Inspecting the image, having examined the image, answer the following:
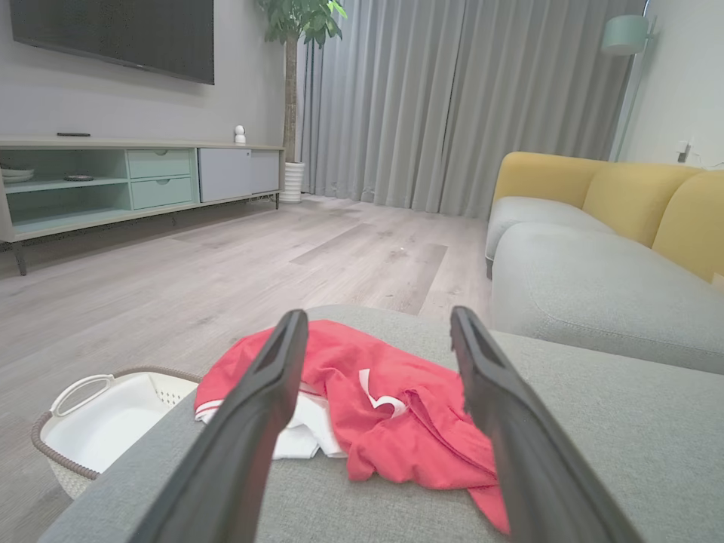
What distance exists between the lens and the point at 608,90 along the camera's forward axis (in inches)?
122.30

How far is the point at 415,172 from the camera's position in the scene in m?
3.809

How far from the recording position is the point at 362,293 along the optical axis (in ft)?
5.167

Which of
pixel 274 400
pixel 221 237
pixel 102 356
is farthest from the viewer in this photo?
pixel 221 237

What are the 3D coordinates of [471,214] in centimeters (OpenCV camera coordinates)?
(112.4, -58.0, 374.7)

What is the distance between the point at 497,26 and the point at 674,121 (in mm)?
1824

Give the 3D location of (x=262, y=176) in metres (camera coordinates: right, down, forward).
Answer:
(-0.741, -0.711, 2.834)

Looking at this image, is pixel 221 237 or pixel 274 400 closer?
pixel 274 400

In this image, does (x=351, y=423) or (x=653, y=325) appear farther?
(x=653, y=325)

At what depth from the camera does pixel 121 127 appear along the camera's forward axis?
6.892 feet

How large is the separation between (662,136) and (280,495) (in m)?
2.966

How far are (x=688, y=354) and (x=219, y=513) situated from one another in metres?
0.823

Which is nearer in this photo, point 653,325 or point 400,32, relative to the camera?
point 653,325

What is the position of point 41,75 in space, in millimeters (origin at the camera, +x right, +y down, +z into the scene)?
(-1434, -879, 1668)

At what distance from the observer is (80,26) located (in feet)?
5.509

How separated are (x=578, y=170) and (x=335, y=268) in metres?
1.937

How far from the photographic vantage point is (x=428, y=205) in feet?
12.600

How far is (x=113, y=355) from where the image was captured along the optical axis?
100.8 centimetres

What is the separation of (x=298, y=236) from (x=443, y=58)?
2360 millimetres

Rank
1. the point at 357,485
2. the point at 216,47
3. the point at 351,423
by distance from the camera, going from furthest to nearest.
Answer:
the point at 216,47 → the point at 351,423 → the point at 357,485

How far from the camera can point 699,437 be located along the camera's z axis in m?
0.312

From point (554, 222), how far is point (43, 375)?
1.931 m

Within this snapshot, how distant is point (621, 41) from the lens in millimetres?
2575
